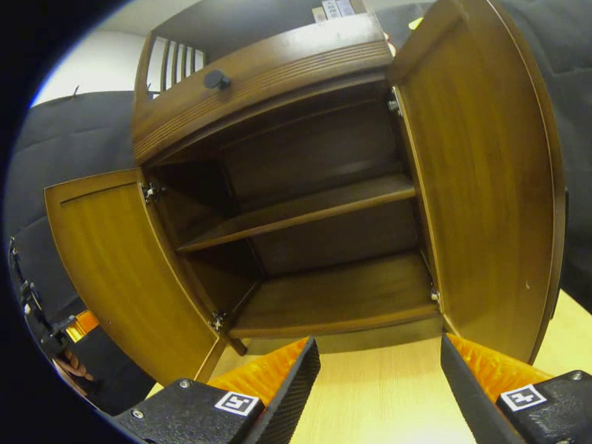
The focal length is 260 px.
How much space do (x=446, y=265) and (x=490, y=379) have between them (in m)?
0.280

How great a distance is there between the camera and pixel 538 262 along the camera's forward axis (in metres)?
0.095

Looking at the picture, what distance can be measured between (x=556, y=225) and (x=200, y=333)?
64.2 centimetres

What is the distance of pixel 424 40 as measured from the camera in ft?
0.476

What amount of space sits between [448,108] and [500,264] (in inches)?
6.43

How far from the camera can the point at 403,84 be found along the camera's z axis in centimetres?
26.3

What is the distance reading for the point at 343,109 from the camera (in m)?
0.548

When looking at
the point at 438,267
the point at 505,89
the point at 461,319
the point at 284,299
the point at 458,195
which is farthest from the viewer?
the point at 284,299

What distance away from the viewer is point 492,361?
2.84 inches

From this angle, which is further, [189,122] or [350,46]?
[189,122]

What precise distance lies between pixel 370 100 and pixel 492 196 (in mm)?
454

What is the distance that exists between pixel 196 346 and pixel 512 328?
0.594 meters

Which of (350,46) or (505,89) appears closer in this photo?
(505,89)

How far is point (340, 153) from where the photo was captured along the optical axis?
58.6 centimetres

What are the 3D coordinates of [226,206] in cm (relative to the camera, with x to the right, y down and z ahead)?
(-19.9, -4.9, 69.3)

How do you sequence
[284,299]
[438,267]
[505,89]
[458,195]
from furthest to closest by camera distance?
[284,299], [438,267], [458,195], [505,89]

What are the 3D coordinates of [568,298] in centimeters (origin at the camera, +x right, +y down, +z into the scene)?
(56.8, 19.7, 27.0)

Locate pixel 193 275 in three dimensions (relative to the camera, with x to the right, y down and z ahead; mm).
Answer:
(-247, 133, 543)

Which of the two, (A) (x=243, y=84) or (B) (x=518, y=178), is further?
(A) (x=243, y=84)

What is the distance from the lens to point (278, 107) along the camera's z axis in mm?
366

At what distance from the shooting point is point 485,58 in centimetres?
8.8

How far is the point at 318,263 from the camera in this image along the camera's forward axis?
711 millimetres

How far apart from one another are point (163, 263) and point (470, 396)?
1.825 ft
